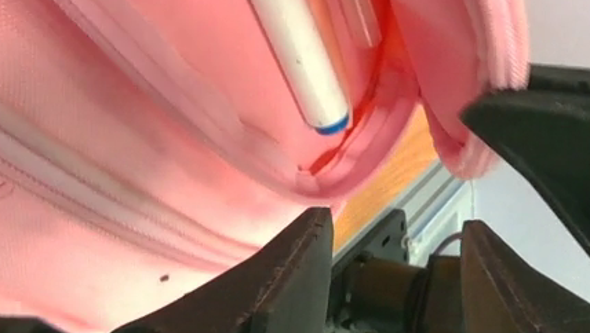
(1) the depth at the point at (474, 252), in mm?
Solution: around 114 mm
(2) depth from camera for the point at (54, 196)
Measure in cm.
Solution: around 14.3 cm
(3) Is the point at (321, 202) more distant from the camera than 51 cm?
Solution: no
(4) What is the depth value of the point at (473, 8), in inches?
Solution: around 5.1 in
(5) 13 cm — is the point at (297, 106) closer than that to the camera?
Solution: no
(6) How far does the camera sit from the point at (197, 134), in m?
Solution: around 0.156 m
